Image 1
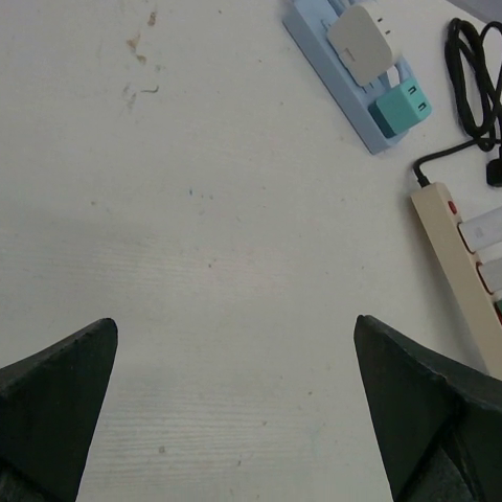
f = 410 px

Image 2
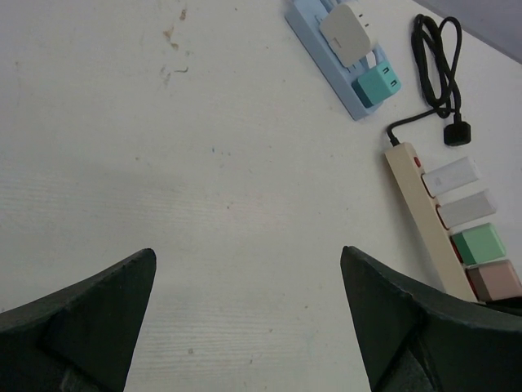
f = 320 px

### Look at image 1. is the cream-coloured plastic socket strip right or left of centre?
right

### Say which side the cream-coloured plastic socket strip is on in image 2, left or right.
right

